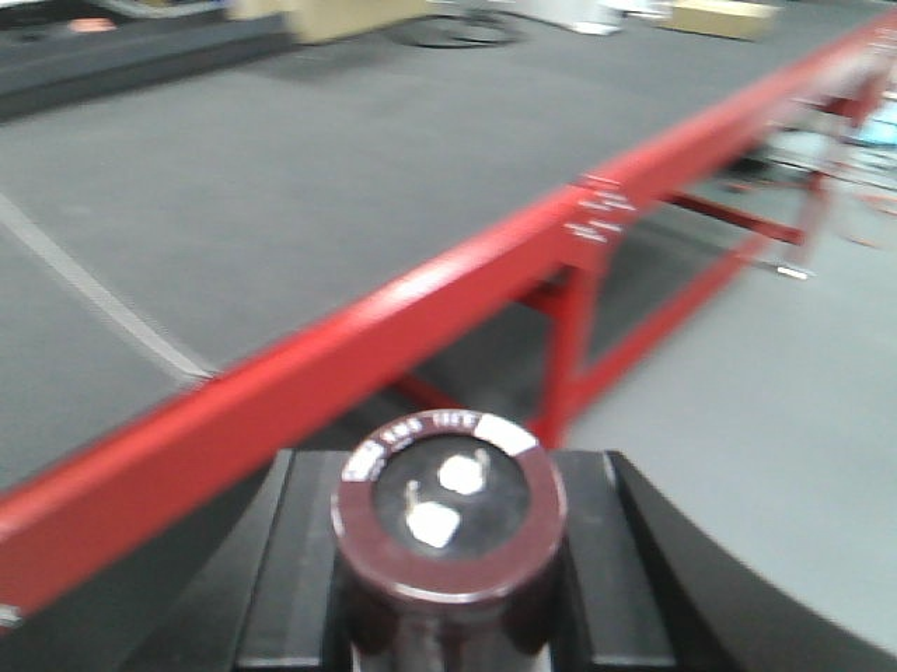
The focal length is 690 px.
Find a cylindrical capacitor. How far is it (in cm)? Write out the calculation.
Pixel: (450, 503)
Edges: (338, 540), (561, 540)
Apparent size = 561 - 338 = 223 px
True size ≈ 2.8 cm
Depth = focal length × true size / apparent size = 690 × 2.8 / 223 = 8.7 cm
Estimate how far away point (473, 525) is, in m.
0.091
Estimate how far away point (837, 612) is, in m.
1.643
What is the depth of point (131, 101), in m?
1.088
